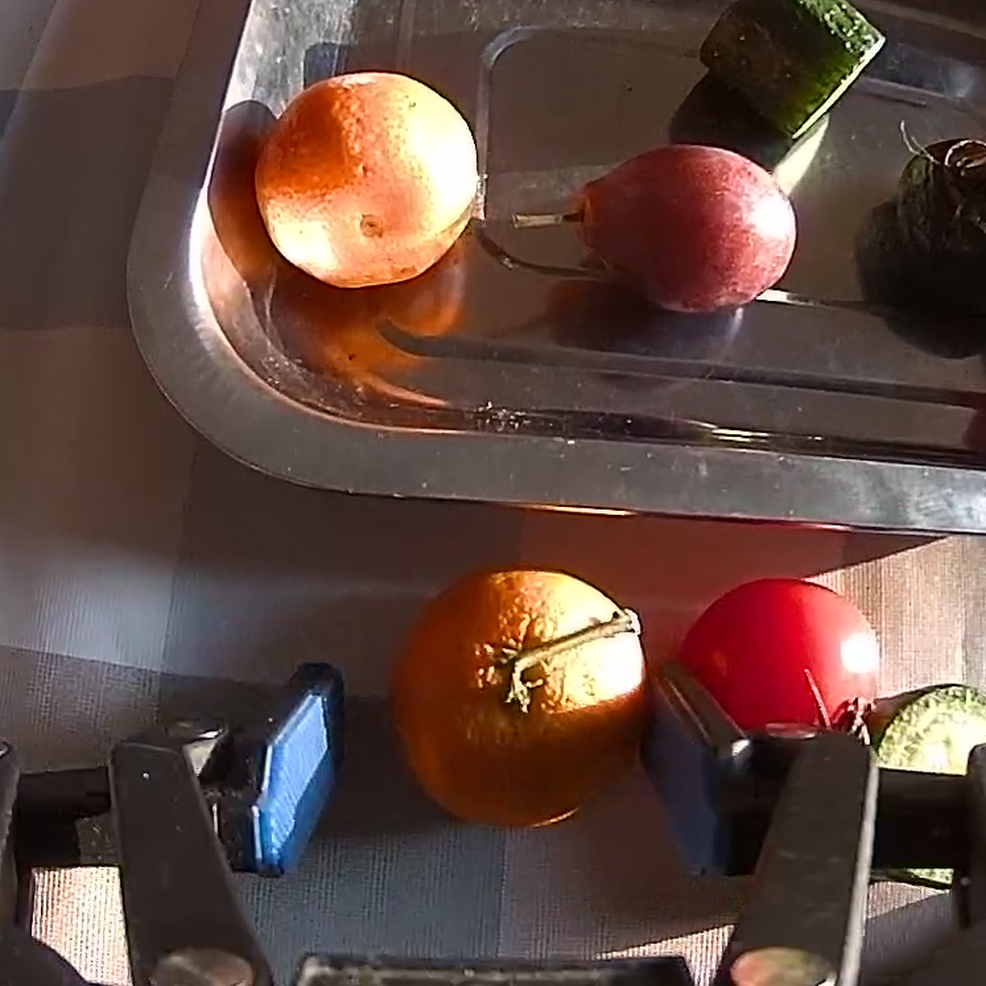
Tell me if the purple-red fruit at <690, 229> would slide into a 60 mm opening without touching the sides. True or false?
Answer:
true
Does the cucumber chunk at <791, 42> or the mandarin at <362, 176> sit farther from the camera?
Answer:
The farther one is the cucumber chunk.
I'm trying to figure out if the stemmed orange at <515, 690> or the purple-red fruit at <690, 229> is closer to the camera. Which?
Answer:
The stemmed orange is nearer the lens.
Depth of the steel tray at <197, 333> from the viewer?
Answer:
The depth is 15.4 cm.
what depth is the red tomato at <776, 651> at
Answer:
Looks like 15.2 cm.
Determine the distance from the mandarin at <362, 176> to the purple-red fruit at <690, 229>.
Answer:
They're about 5.9 cm apart.
